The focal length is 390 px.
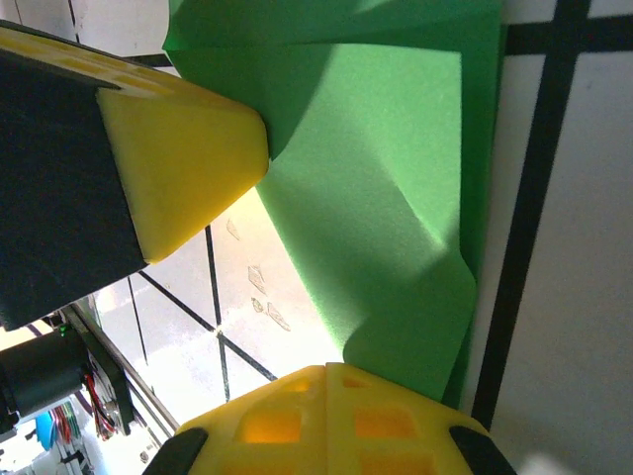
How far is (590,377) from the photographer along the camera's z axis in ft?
0.196

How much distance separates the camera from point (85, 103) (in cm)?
6.5

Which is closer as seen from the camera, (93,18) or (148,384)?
(93,18)

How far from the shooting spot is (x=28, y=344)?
34.6 cm

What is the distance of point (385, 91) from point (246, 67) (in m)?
0.042

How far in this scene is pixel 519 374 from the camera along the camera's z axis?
6.8cm

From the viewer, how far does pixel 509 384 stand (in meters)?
0.070

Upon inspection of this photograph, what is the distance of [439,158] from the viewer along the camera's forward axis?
67mm

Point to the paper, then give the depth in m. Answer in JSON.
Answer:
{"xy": [386, 198], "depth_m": 0.077}

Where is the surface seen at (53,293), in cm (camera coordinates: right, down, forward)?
(-5.4, 1.1, 7.9)

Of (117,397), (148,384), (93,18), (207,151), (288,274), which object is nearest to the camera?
(207,151)

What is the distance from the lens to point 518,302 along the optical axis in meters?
0.065

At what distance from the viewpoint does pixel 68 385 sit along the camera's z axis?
1.155ft

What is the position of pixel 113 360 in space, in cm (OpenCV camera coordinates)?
(-16.9, 9.9, 32.4)

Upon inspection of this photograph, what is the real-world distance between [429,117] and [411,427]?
0.174ft

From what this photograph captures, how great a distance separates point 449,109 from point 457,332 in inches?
1.59

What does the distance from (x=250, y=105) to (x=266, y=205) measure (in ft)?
0.085

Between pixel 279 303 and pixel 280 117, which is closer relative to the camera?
pixel 280 117
